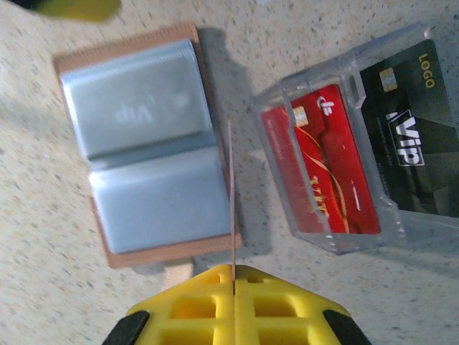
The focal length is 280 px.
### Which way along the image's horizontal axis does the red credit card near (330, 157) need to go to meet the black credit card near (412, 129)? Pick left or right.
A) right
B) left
A) right

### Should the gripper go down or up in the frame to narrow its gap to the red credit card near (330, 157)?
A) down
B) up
B) up

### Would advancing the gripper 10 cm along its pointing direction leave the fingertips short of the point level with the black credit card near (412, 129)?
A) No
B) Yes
A) No

